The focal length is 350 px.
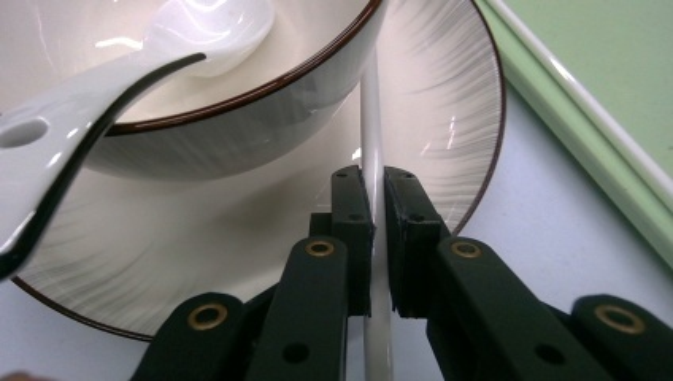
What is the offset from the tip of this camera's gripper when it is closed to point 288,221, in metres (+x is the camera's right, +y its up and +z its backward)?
(-0.027, -0.004, -0.014)

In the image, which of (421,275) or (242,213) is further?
(242,213)

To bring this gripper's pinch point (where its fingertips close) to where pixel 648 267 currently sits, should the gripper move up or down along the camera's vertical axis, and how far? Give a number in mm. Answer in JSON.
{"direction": "down", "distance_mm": 22}

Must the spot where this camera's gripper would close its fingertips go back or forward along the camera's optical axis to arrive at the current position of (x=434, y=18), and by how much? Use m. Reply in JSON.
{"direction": "forward", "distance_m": 0.029}

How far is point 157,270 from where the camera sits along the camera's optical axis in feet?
0.372

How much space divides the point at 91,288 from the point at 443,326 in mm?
96

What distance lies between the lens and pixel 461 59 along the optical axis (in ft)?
0.439

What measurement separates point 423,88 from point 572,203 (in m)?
0.077

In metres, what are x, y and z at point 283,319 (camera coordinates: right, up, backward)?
(-0.008, -0.020, -0.054)

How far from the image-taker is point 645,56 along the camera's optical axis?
0.166 meters

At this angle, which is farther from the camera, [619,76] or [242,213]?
[619,76]

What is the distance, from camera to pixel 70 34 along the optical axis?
11.0 cm

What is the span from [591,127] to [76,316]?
19.8 cm

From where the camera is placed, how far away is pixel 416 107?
141 mm

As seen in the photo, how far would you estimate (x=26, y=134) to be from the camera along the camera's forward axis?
5.0 centimetres

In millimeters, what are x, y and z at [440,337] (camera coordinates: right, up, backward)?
(21, -30, -71)

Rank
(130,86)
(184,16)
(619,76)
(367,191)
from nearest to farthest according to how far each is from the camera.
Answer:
(130,86), (367,191), (184,16), (619,76)

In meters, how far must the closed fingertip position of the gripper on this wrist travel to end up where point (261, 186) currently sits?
0.043

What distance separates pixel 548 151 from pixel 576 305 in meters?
0.108

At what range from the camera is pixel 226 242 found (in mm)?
123

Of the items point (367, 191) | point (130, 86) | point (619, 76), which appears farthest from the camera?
point (619, 76)

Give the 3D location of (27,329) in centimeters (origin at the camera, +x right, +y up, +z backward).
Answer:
(-10.6, -4.7, -11.7)

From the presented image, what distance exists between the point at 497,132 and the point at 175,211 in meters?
0.115

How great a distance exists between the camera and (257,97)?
6.1 cm

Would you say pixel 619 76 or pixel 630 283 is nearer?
pixel 630 283

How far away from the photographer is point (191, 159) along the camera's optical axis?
0.072 metres
